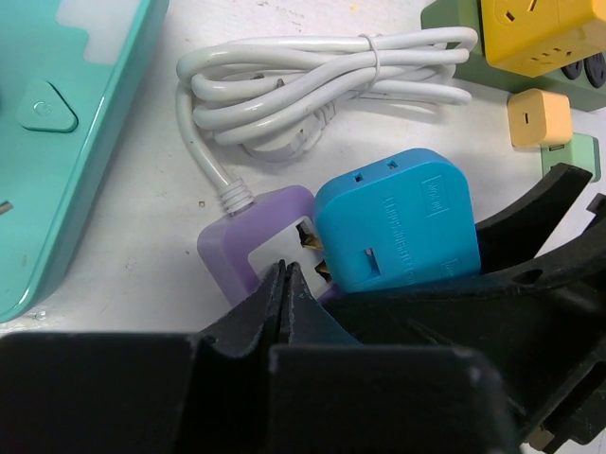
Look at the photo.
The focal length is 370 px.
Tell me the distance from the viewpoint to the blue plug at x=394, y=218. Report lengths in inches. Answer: I'd say 5.1 inches.
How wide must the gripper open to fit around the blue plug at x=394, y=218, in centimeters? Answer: Maybe 5.4 centimeters.
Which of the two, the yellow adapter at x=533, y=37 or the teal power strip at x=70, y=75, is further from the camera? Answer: The yellow adapter is further away.
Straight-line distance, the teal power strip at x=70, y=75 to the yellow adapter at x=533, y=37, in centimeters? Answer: I'd say 23.0 centimeters.
